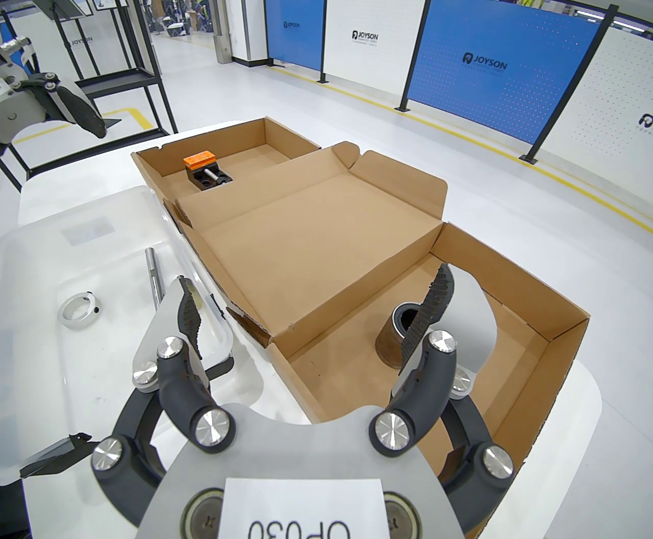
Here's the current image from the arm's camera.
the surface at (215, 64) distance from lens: 3958 millimeters
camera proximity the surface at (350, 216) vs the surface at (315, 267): The surface at (315, 267)
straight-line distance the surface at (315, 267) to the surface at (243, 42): 5011 millimeters
